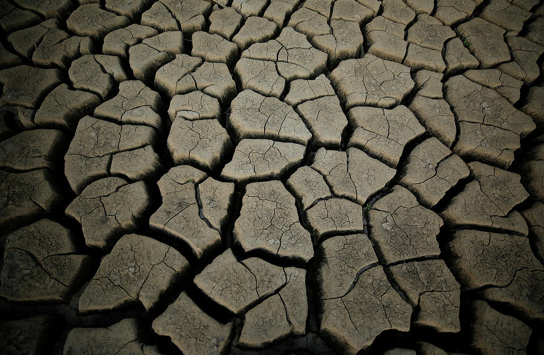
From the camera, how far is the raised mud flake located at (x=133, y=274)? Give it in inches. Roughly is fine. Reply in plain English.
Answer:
Roughly 25in from the viewpoint.
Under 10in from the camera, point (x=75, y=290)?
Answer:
Nope
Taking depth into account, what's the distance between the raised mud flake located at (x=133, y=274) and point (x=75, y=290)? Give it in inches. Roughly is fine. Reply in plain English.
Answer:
They're about 4in apart.
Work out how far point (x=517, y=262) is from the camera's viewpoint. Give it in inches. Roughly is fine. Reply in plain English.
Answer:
Around 27in.
